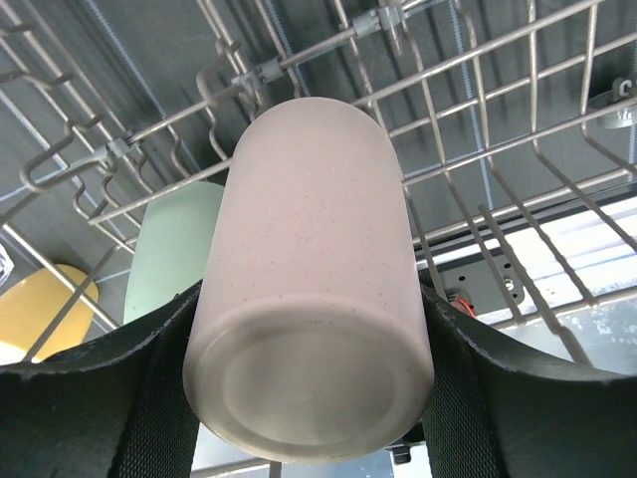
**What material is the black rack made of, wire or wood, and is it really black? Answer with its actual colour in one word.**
Grey

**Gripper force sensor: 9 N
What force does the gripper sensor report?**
9 N

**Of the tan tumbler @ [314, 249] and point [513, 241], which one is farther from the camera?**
point [513, 241]

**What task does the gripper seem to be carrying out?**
It seems to be loading or unloading cups at a dishwasher rack.

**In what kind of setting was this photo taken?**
Inside a dishwasher

